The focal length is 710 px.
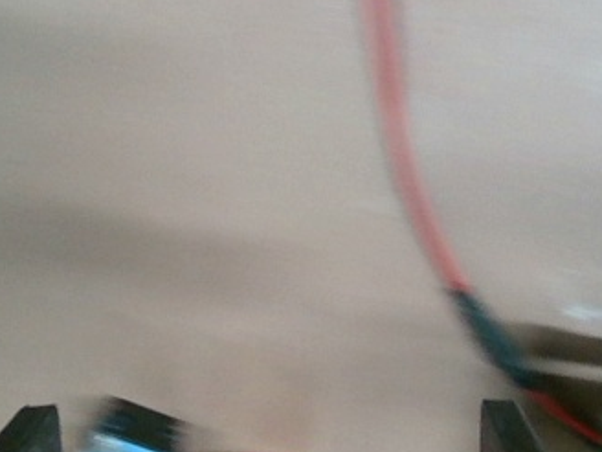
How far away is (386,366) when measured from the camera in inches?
12.56

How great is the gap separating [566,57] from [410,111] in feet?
0.227

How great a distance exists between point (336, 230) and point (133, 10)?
119 millimetres

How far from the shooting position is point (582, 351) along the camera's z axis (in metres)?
0.327

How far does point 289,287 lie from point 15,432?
0.170 m

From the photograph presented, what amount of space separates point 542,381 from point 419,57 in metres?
0.159

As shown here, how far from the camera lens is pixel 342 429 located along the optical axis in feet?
1.071

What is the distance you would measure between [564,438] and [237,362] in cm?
15.7

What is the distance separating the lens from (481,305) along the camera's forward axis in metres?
0.315

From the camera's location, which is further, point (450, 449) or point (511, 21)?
point (450, 449)

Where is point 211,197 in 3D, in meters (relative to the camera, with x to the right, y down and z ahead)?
(-0.036, -0.012, 0.288)

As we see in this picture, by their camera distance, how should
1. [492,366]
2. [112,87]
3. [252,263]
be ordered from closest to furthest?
[112,87], [252,263], [492,366]

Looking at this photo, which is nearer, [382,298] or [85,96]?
[85,96]

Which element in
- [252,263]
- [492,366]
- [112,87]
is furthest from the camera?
[492,366]

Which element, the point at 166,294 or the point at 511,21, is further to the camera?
the point at 166,294

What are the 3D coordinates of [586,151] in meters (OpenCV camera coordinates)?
(0.122, -0.032, 0.299)

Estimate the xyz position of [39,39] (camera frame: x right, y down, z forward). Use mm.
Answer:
(-98, -70, 264)

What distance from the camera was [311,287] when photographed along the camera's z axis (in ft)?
0.999

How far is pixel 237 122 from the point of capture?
0.920ft

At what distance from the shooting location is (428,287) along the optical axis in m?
0.310

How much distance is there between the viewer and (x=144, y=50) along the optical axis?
268 mm

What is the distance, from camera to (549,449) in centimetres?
34.0

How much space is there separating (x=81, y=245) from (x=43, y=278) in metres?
0.021
